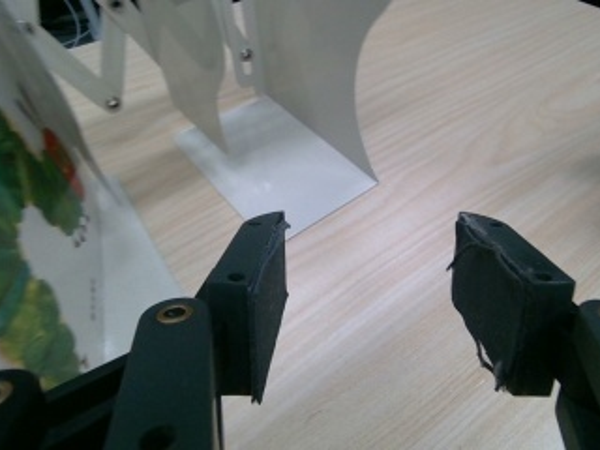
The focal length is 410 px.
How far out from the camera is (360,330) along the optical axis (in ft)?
0.64

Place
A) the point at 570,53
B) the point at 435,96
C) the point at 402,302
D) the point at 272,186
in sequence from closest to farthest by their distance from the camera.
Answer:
the point at 402,302
the point at 272,186
the point at 435,96
the point at 570,53

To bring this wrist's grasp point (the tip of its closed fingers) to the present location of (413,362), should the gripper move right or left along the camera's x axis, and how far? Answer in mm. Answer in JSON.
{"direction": "right", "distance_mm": 31}

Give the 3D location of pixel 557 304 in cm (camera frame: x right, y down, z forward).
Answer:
(4.5, 1.4, 6.7)

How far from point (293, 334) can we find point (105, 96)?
0.20 m

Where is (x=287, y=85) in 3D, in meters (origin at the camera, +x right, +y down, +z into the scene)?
(-0.008, -0.102, 0.299)

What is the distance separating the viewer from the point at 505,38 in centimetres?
38.5

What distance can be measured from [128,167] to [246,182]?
0.09m

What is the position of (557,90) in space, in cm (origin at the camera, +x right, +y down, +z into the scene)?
(21.6, -11.3, 32.0)

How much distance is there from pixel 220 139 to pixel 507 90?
0.787 ft

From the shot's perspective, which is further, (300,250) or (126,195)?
(126,195)

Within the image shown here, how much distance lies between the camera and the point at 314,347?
19.2 cm

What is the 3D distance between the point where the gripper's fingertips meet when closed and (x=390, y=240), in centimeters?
12.4

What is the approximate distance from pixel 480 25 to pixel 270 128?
0.27m

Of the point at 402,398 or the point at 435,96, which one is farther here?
the point at 435,96

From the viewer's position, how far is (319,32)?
0.24 m

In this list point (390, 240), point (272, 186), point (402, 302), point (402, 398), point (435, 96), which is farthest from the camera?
point (435, 96)

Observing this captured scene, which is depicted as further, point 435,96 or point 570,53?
point 570,53

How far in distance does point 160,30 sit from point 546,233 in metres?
0.25

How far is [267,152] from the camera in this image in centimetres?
28.9

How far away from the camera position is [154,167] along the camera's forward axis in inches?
11.37

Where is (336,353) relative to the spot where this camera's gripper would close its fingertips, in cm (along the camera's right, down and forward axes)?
(-0.3, 5.4, 7.8)

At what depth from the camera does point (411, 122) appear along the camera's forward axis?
303 mm

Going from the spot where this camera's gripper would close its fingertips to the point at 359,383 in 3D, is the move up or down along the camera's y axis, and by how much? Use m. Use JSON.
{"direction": "down", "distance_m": 0.064}

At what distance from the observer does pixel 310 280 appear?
0.22 meters

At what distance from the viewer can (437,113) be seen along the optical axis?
30.9cm

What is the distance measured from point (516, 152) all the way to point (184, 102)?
0.756 ft
